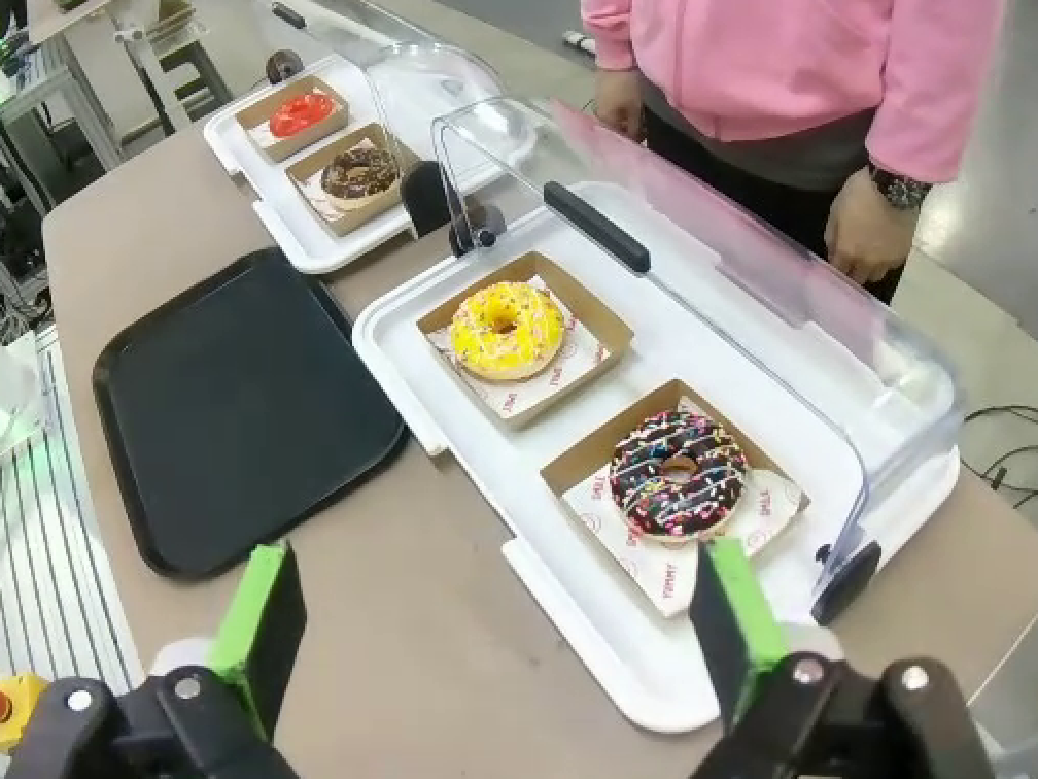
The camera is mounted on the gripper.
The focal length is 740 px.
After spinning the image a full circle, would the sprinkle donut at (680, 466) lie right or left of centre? right
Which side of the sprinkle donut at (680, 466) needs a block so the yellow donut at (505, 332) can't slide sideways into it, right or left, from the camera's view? left
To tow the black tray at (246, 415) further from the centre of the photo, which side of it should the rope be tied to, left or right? left
